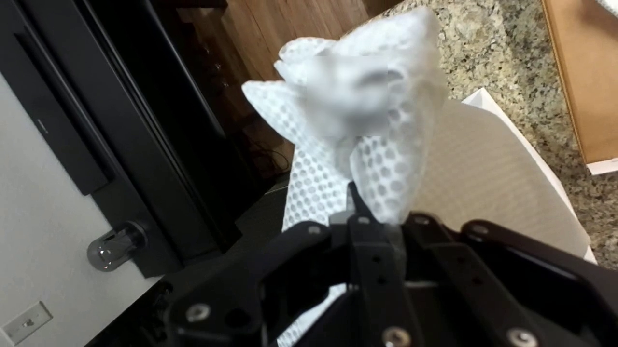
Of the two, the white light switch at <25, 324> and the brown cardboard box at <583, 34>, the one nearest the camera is the brown cardboard box.
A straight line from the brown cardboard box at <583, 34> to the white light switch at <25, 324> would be 1584 mm long.
